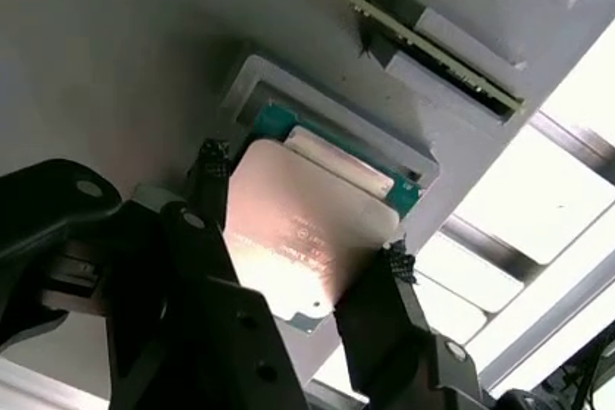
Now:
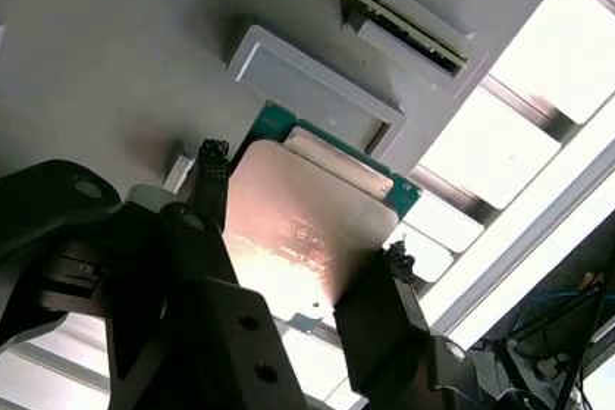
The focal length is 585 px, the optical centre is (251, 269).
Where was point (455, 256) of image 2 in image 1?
[489, 316]
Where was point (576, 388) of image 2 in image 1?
[586, 403]
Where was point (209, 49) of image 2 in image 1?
[197, 82]
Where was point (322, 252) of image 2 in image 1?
moved
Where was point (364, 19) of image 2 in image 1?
[394, 51]
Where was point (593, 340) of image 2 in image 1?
[605, 354]
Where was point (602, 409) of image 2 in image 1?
out of view
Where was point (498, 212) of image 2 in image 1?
[541, 267]
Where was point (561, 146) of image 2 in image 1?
out of view
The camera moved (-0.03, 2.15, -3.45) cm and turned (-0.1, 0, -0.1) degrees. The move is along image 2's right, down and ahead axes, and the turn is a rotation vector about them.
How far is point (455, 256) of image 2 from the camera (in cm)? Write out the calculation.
Same point in image 1: (489, 316)
Lens distortion: small
Corrected for the turn = (489, 316) rotated by (0.1, 0, 0.1) degrees = (489, 315)
Disparity in y = 315 - 256 = 59 px
Pixels from centre = 315 - 269 = 46 px
Depth = (focal length * move down - pixels from centre * move ahead) / disparity = (585 * 2.15 - 46 * (-3.45)) / 59 = (1257.75 - (-158.7)) / 59 = 1416.45 / 59 = 24.0 cm
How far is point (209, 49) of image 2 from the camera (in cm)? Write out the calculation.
Same point in image 1: (197, 82)
Lens distortion: small
Corrected for the turn = (197, 82) rotated by (0.1, 0, 0.1) degrees = (197, 81)
Disparity in y = 81 - 49 = 32 px
Pixels from centre = 81 - 269 = -188 px
Depth = (focal length * move down - pixels from centre * move ahead) / disparity = (585 * 2.15 - (-188) * (-3.45)) / 32 = (1257.75 - 648.6) / 32 = 609.15 / 32 = 19.0 cm
